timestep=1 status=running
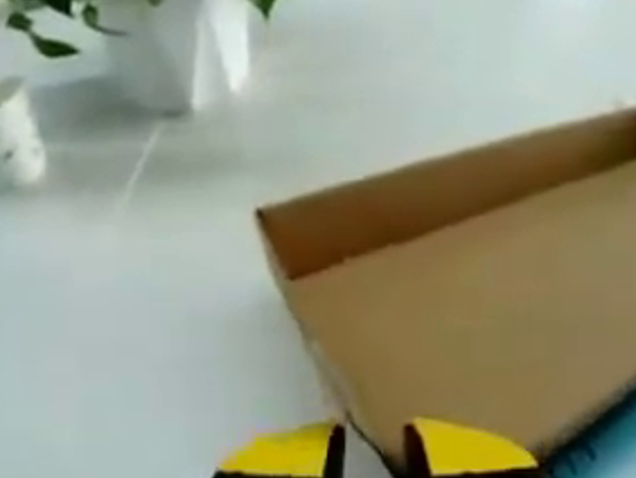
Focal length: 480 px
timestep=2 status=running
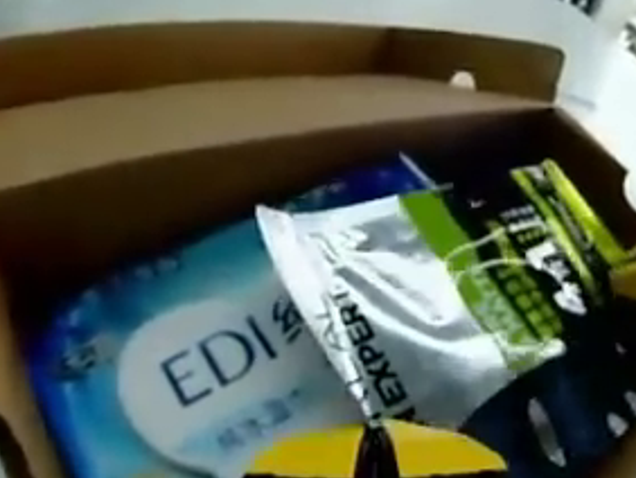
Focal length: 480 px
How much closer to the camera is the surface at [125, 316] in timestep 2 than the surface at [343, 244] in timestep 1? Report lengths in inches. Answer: 4.0 inches
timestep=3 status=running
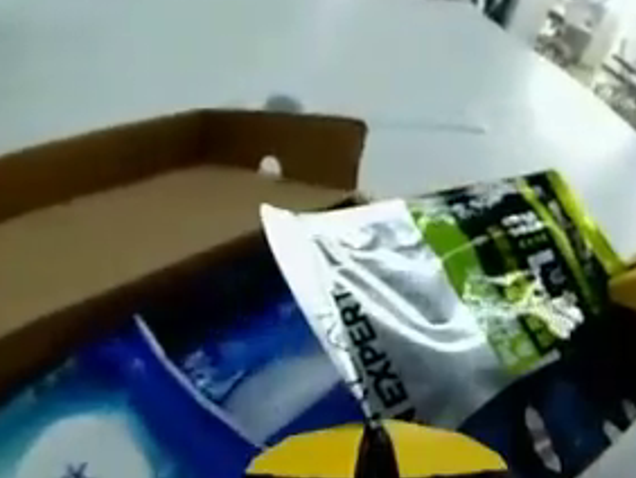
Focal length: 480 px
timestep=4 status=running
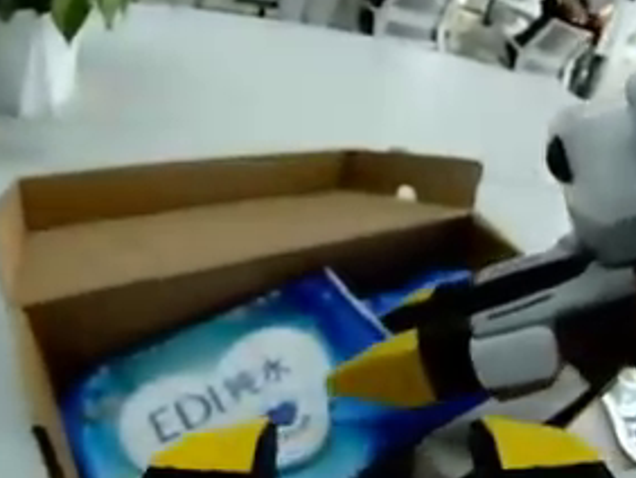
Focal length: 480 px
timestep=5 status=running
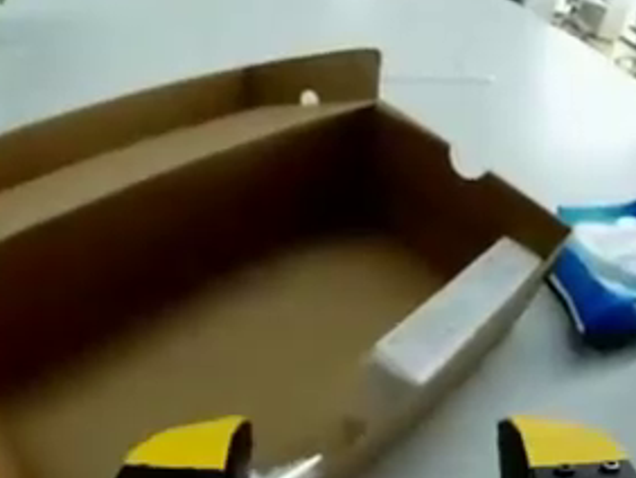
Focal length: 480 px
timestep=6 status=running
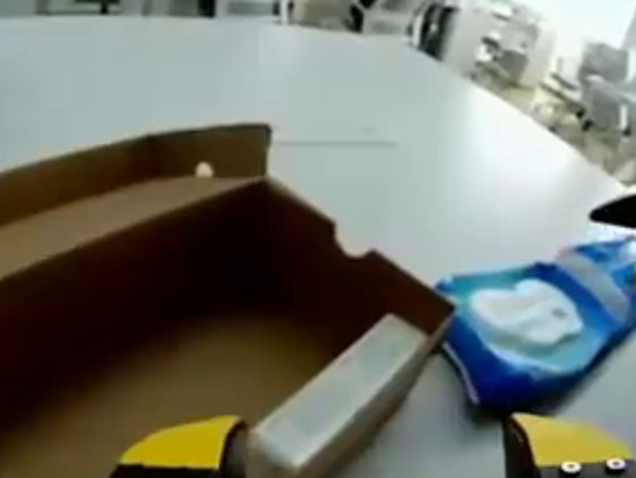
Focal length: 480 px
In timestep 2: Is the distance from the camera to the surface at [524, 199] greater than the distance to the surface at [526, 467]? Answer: yes
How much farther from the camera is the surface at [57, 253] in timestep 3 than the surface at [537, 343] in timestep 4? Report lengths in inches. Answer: 1.9 inches
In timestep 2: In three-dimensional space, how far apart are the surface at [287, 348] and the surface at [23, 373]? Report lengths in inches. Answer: 3.3 inches
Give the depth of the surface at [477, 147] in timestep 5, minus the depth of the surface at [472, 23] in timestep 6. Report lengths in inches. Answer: -123.6 inches
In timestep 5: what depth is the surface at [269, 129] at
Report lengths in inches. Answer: 10.8 inches
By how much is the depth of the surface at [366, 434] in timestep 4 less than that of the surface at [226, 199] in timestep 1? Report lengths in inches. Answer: 5.4 inches
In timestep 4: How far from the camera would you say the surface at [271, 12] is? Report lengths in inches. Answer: 113.6 inches
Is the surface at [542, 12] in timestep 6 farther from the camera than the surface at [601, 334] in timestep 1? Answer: yes
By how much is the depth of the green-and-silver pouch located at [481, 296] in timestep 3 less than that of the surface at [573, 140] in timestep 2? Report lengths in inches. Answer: 3.3 inches
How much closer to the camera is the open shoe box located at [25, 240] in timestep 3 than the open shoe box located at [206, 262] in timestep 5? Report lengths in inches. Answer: 2.3 inches
